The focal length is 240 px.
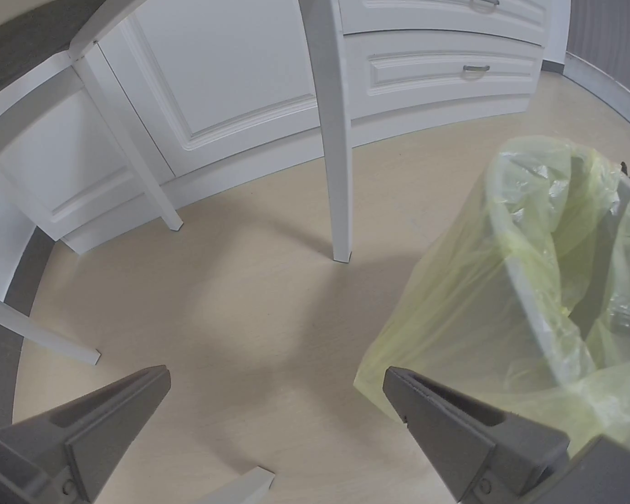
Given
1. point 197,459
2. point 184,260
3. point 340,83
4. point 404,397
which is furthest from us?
point 184,260

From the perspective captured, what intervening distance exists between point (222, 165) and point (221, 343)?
0.370 meters

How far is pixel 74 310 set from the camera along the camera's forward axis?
1.181 ft

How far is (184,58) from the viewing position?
0.284 metres

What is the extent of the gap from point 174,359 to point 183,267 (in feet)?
0.577

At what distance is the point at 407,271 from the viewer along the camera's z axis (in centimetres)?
36.1

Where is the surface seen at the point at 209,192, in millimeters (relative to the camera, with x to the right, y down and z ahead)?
(-247, -142, 514)

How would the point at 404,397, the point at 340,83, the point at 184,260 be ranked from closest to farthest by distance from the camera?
the point at 404,397
the point at 340,83
the point at 184,260

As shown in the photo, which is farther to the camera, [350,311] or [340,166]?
[350,311]

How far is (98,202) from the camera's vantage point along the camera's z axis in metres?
0.385

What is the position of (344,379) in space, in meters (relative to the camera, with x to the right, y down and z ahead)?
(0.040, 0.159, 0.277)

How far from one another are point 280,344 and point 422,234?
11.56 inches

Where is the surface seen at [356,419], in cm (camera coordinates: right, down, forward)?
(5.6, 19.8, 24.7)

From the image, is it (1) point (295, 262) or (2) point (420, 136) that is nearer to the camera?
(1) point (295, 262)

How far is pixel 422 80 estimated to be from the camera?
0.476 meters

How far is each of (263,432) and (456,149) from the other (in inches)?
27.70

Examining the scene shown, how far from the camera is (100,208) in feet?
1.307

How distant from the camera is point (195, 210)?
1.638ft

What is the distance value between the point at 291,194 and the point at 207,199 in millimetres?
204

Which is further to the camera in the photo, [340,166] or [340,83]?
[340,166]

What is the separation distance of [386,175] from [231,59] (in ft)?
1.240

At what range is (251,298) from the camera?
0.356m

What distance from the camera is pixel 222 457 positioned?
8.75 inches
